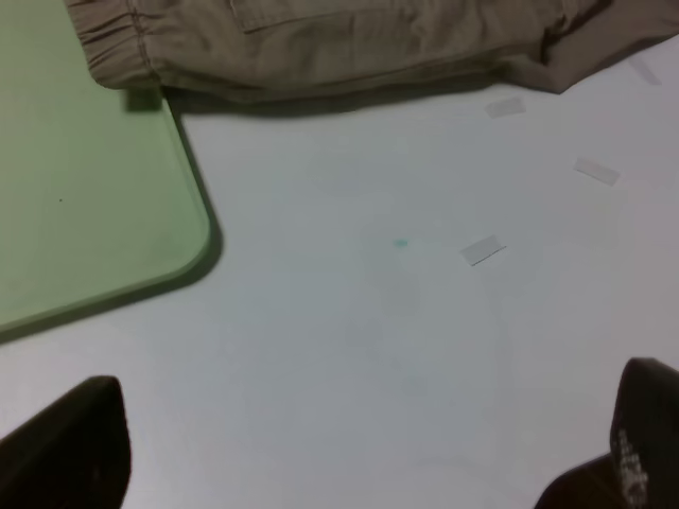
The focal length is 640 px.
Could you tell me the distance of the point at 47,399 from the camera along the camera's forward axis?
0.35 meters

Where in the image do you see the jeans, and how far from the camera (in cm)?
(318, 42), 45.0 cm

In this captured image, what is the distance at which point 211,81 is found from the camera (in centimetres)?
43.4

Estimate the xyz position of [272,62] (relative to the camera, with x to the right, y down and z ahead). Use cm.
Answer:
(-4.4, -12.7, 43.4)

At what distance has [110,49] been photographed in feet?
1.38

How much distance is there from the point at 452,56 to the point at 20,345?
338 millimetres

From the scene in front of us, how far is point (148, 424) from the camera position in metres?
0.35

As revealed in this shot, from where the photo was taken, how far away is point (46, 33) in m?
0.50

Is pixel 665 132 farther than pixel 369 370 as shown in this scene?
Yes

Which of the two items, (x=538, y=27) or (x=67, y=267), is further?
(x=538, y=27)

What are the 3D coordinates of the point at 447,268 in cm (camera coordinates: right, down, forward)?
(6.8, 1.1, 40.3)

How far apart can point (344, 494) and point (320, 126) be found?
252 millimetres

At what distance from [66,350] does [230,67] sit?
0.20 metres

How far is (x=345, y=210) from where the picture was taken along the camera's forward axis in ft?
1.39

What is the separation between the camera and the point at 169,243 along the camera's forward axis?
1.325ft

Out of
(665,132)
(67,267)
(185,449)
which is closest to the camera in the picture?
(185,449)

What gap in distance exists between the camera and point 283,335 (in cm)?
37.6

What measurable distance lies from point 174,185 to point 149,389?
0.461 ft
